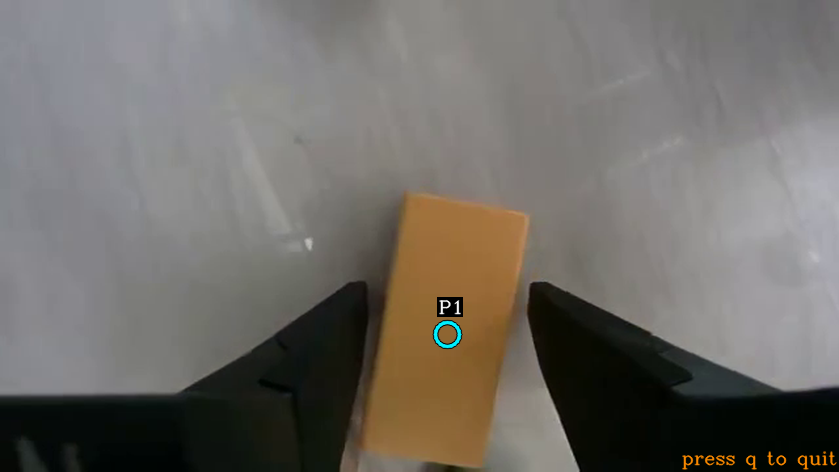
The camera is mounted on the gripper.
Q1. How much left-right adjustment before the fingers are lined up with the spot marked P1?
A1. Left 0.4 centimeters.

